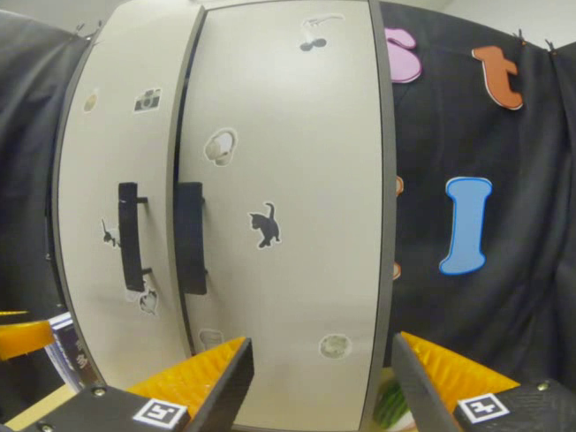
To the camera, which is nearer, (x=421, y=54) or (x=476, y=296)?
(x=421, y=54)

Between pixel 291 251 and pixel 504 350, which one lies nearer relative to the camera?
pixel 291 251

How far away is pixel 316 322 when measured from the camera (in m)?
0.347

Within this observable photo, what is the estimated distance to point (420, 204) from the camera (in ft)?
2.407

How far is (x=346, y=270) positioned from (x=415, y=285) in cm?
57.7

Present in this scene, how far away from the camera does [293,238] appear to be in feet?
1.119

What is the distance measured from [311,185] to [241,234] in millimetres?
110

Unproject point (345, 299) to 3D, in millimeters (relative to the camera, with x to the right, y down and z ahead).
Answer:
(72, 121, 340)

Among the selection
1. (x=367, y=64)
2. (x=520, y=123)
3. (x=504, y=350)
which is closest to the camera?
(x=367, y=64)

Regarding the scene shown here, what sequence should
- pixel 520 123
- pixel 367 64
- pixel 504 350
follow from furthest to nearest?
pixel 504 350
pixel 520 123
pixel 367 64

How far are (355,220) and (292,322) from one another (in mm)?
172

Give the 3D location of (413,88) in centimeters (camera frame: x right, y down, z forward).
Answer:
(34.4, -41.4, 67.0)

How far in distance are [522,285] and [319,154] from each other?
931 millimetres

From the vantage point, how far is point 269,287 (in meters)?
0.350

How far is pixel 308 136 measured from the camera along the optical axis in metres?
0.331

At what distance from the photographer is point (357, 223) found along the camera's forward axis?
0.331m

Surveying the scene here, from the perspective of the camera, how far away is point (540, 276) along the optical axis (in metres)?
0.677

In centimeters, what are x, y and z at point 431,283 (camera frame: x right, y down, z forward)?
(44.4, 23.8, 77.8)

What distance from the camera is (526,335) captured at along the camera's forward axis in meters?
0.727

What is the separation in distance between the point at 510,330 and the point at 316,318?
944 mm

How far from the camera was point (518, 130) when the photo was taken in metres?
0.631

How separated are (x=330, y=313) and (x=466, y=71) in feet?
2.809
